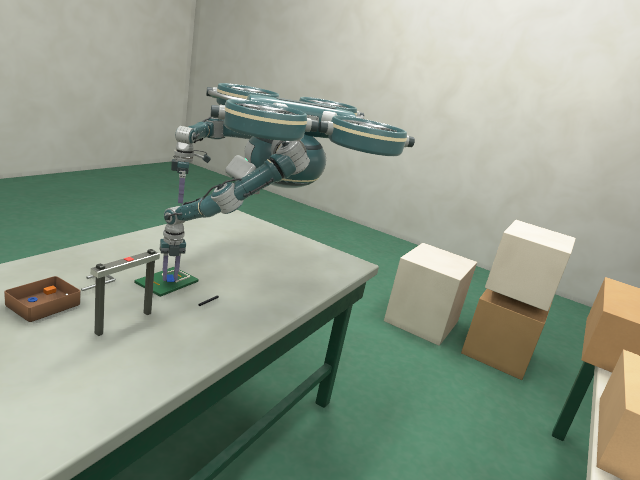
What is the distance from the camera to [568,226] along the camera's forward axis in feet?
14.217

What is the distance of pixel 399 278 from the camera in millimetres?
3275

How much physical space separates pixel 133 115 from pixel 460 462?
5.131 m

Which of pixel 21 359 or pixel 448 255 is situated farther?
pixel 448 255

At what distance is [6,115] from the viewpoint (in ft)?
14.762

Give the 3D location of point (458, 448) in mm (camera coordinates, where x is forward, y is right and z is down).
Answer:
(2356, 679, 1023)

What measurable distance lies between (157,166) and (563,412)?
521.1cm

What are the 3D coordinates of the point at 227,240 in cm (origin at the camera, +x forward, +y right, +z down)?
(217.6, -41.9, 0.2)

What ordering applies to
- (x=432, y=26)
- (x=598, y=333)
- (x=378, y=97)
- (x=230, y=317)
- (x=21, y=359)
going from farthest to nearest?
1. (x=378, y=97)
2. (x=432, y=26)
3. (x=598, y=333)
4. (x=230, y=317)
5. (x=21, y=359)

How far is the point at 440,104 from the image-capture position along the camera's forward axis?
4678 mm

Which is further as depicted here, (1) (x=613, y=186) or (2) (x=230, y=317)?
(1) (x=613, y=186)

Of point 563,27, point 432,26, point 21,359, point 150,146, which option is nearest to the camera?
point 21,359

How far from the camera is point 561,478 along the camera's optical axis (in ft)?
7.531

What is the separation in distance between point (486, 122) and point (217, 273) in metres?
3.512

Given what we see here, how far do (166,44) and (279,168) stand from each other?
199.87 inches

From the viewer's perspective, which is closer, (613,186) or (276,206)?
(613,186)

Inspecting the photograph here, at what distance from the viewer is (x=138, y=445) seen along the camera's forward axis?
3.871ft

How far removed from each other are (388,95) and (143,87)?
2907 mm

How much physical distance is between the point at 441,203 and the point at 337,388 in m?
2.800

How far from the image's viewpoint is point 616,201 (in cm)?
410.3

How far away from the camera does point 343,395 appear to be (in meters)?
2.569

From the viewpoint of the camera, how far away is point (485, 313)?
305.2cm

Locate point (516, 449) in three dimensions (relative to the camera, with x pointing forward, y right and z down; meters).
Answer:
(2.426, 0.993, 1.058)
